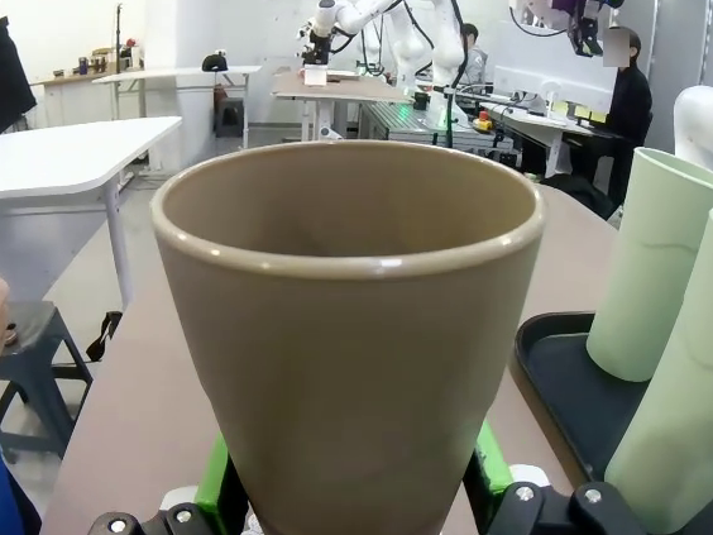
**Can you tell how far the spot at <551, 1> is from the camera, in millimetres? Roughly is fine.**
563 millimeters.

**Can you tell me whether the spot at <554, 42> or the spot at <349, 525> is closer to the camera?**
The spot at <349, 525>.

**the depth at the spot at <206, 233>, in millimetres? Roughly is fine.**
100 millimeters.

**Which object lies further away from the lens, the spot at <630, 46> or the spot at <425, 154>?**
The spot at <630, 46>.

